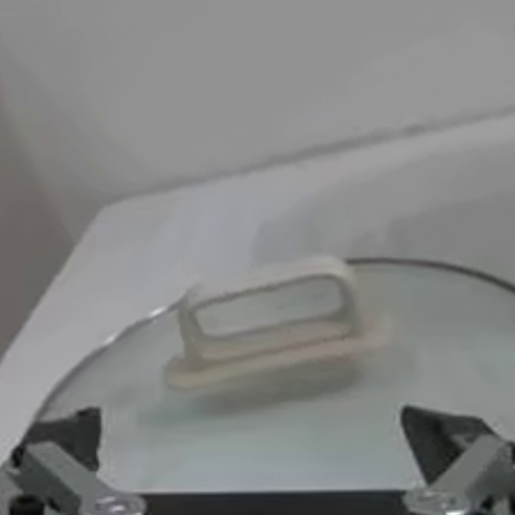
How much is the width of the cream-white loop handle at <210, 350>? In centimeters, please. About 4.1 cm.
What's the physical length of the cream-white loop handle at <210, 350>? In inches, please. About 3.6 in.
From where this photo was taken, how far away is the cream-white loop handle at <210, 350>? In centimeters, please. About 38.2 cm.
